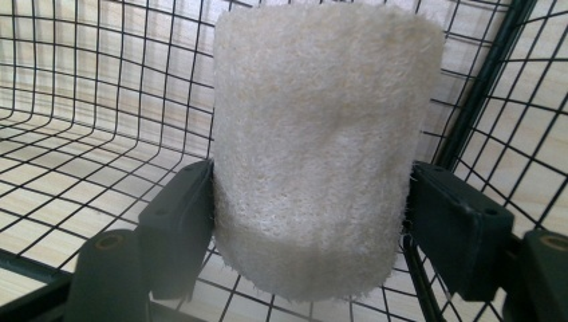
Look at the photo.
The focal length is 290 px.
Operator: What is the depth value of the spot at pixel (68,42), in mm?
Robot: 148 mm
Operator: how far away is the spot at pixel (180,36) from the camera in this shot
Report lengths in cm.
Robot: 14 cm
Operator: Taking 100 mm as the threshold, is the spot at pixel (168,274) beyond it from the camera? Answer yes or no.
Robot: no
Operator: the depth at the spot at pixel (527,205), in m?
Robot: 0.13 m
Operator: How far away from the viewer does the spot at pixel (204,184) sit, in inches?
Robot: 3 in
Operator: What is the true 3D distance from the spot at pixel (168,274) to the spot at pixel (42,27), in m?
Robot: 0.16 m
